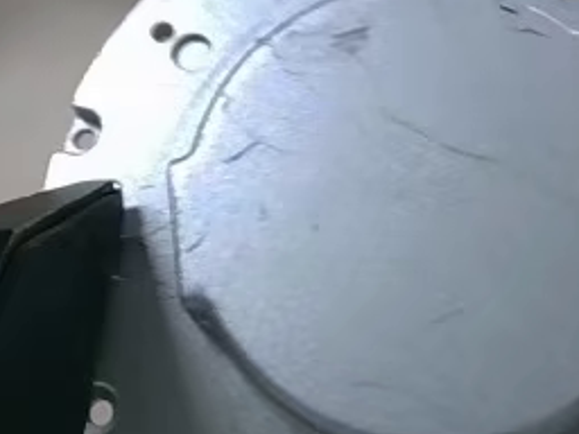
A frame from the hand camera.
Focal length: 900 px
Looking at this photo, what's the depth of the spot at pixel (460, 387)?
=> 3.5 in.
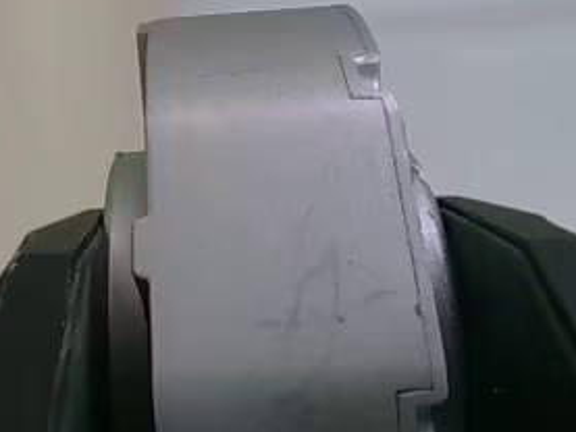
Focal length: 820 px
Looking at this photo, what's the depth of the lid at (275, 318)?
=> 3.0 in.
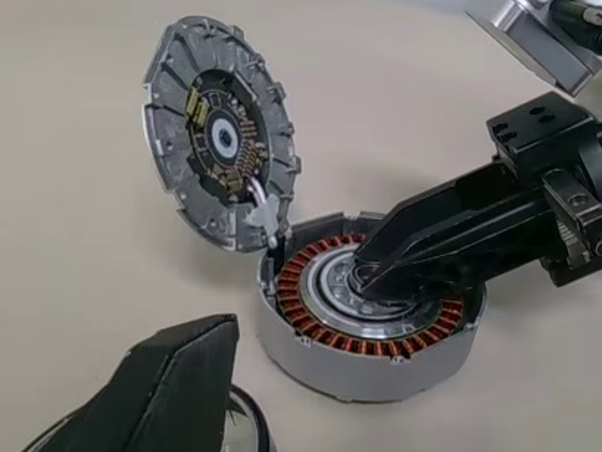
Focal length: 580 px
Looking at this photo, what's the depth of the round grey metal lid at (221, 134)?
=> 8.7 in.
